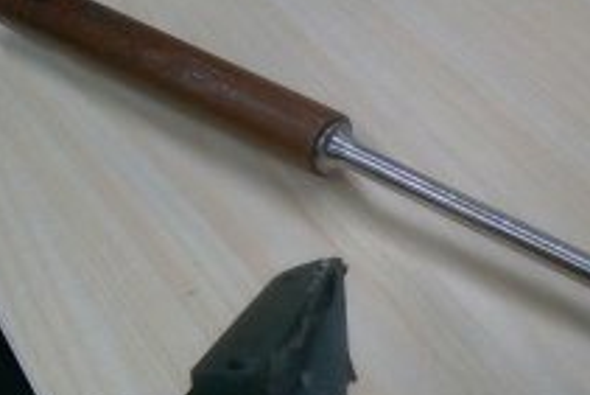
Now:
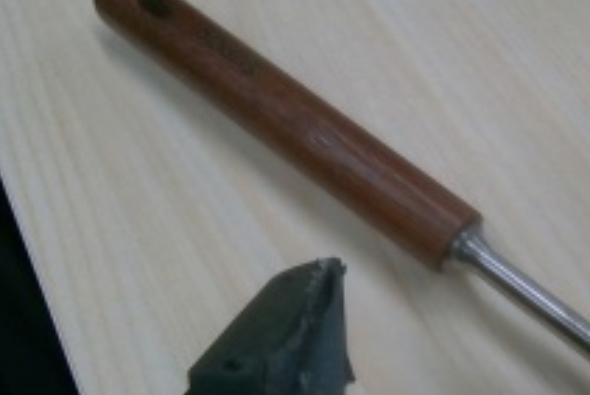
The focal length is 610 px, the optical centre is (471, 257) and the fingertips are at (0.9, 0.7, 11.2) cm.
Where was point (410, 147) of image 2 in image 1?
[288, 82]
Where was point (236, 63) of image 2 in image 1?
[113, 26]
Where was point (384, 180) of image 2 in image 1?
[253, 99]
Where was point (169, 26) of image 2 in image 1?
[49, 7]
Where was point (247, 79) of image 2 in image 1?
[125, 39]
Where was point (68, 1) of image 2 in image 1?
out of view
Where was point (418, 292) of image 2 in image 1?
[309, 204]
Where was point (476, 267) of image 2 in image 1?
[346, 160]
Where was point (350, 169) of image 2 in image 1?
[223, 96]
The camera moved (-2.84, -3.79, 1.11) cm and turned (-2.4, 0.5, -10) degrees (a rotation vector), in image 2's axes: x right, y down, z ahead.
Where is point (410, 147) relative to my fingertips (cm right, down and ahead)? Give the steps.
Same point in image 1: (288, 82)
Lens distortion: small
Corrected for the turn = (288, 82) rotated by (2.4, -0.5, 10) degrees = (316, 23)
Shift in y = 23 - 147 = -124 px
Pixels from centre = 23 - 257 = -234 px
Depth = (focal length * move down - pixels from centre * move ahead) / shift = (610 * (-3.79) - (-234) * 1.11) / (-124) = (-2311.9 - (-259.74)) / (-124) = -2052.16 / (-124) = 16.5 cm
Right of the camera = (x - centre x) * depth / focal length = (410 - 471) * 16.5 / 610 = -1.6 cm
Down from the camera = (y - centre y) * depth / focal length = (147 - 257) * 16.5 / 610 = -3.0 cm
From the fingertips = (right, down, depth) - fingertips = (-1.6, -3.0, 16.5) - (0.9, 0.7, 11.2) = (-2.5, -3.7, 5.3) cm
Would the fingertips close on that exact spot? no
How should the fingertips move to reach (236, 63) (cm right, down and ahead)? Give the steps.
Same point in image 1: (113, 26)
Lens distortion: small
Corrected for the turn = (113, 26) rotated by (2.4, -0.5, 10) degrees = (148, -66)
Shift in y = -66 - 63 = -129 px
Pixels from centre = -66 - 257 = -323 px
Depth = (focal length * move down - pixels from centre * move ahead) / shift = (610 * (-3.79) - (-323) * 1.11) / (-129) = (-2311.9 - (-358.53)) / (-129) = -1953.37 / (-129) = 15.1 cm
Right of the camera = (x - centre x) * depth / focal length = (236 - 471) * 15.1 / 610 = -5.8 cm
Down from the camera = (y - centre y) * depth / focal length = (63 - 257) * 15.1 / 610 = -4.8 cm
From the fingertips = (right, down, depth) - fingertips = (-5.8, -4.8, 15.1) - (0.9, 0.7, 11.2) = (-6.7, -5.5, 3.9) cm
Would the fingertips close on that exact spot? no
